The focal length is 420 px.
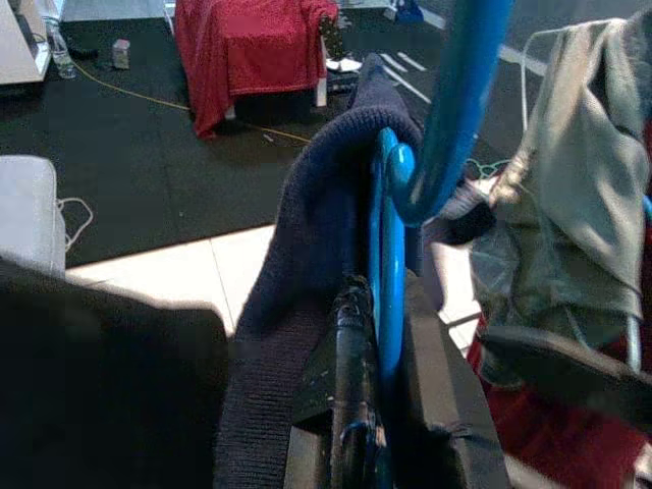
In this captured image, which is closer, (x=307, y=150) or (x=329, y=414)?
(x=329, y=414)

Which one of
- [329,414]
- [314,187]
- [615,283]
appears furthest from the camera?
[615,283]

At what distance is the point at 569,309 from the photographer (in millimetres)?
330

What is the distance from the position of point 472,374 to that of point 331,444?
0.025m

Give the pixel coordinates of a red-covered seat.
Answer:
[250, 51]

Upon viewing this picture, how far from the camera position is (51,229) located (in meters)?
0.689

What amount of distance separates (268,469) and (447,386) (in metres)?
0.047

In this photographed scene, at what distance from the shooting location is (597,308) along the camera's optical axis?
30.7 cm

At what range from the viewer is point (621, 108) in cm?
29.8

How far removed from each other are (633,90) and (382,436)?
1.145 ft

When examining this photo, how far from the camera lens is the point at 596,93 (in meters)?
0.318

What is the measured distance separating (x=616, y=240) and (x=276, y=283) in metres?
0.287

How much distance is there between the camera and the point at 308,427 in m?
0.063

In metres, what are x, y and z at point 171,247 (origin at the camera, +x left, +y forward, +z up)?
(0.395, 1.040, -0.010)

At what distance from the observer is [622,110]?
0.976 ft

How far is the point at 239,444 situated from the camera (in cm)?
9.1

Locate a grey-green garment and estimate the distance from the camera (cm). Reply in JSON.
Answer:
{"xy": [586, 194], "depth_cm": 31.0}

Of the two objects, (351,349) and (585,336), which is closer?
(351,349)

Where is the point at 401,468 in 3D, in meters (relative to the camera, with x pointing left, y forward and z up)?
(-0.011, 0.062, -0.034)
